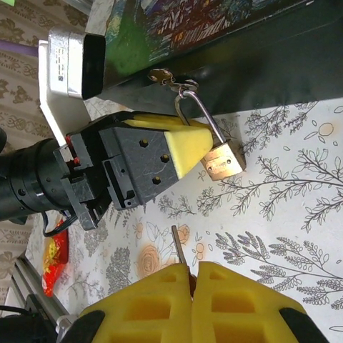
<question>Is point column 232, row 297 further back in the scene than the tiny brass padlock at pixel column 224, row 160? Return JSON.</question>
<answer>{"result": false}</answer>
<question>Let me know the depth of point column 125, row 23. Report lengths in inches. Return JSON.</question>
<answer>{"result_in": 9.7}</answer>
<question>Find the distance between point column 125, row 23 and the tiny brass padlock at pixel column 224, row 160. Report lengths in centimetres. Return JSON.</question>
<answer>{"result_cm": 15.3}</answer>
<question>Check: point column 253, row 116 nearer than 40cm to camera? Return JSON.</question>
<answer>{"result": true}</answer>
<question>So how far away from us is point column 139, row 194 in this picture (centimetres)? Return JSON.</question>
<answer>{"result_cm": 19.9}</answer>
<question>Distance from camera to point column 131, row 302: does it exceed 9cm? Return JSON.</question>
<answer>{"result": false}</answer>
